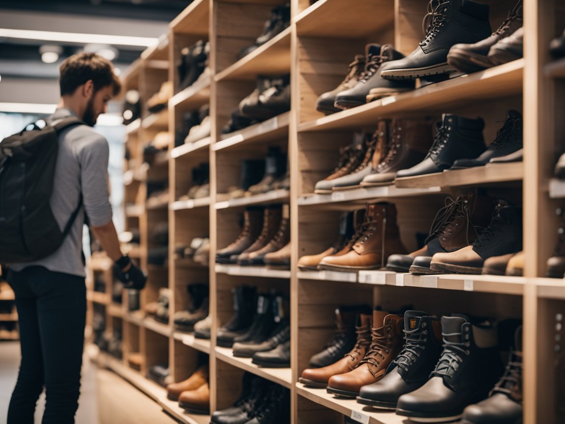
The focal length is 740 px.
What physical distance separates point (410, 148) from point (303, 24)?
2.76ft

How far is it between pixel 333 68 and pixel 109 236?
3.98 ft

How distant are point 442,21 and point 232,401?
8.14ft

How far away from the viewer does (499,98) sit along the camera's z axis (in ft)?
8.37

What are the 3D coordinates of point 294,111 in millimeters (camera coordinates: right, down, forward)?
(50, -431, 3185)

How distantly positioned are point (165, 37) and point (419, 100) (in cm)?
316

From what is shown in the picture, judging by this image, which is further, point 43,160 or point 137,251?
point 137,251

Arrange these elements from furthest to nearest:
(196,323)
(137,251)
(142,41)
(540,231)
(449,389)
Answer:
(142,41), (137,251), (196,323), (449,389), (540,231)

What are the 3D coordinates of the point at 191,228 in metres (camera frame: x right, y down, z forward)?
(-0.61, 0.11, 4.97)

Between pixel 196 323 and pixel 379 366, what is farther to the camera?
pixel 196 323

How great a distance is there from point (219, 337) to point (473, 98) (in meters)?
2.04

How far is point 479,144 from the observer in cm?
233

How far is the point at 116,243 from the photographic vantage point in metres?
3.06

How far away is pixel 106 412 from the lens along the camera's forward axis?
4586 millimetres

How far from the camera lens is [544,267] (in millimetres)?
1813

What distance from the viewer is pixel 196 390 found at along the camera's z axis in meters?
4.14

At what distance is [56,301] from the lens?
263 cm

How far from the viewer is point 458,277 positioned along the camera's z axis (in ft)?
6.80

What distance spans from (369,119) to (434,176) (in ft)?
2.34

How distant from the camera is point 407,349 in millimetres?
2457

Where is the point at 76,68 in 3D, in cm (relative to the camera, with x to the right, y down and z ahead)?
(-84, -59, 305)

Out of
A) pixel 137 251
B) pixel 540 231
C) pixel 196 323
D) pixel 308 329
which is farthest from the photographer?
pixel 137 251

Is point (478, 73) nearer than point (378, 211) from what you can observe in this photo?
Yes
